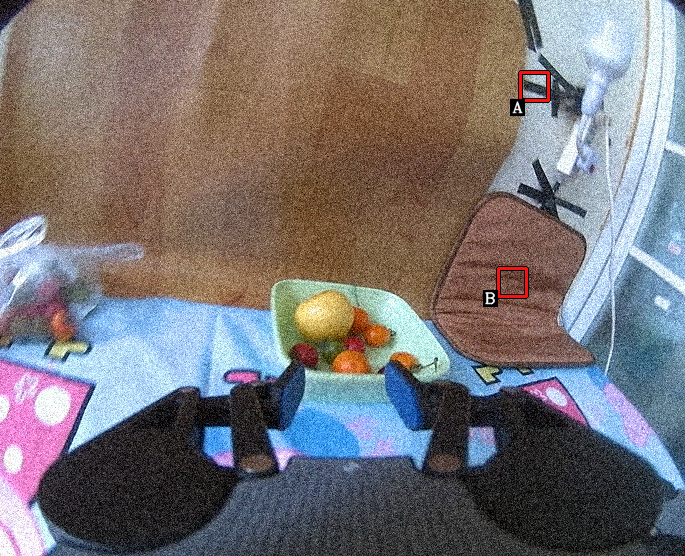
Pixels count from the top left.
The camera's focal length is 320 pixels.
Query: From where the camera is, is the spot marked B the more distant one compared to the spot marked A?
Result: yes
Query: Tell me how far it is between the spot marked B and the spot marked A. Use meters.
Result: approx 0.361 meters
